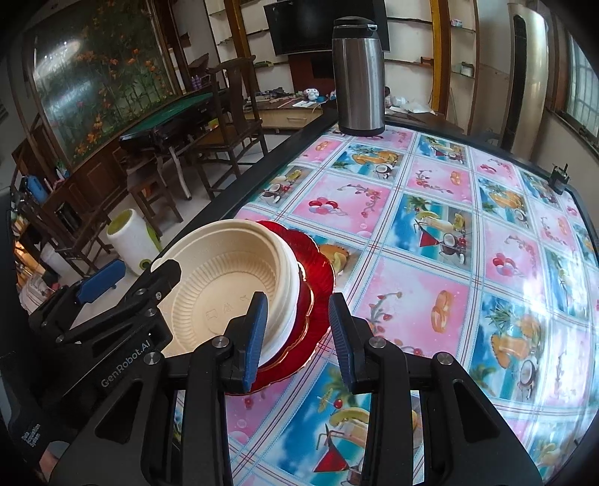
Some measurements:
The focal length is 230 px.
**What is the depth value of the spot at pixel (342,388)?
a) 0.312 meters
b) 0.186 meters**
b

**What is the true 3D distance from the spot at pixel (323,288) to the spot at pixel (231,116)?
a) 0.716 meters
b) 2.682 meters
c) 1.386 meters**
c

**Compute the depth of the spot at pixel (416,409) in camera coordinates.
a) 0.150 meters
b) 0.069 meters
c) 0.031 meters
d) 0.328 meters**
a

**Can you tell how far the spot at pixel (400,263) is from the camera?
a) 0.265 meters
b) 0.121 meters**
a

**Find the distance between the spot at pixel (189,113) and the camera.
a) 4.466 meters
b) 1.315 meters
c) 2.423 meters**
b

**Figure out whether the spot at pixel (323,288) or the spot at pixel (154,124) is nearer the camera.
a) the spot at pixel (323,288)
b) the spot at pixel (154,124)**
a

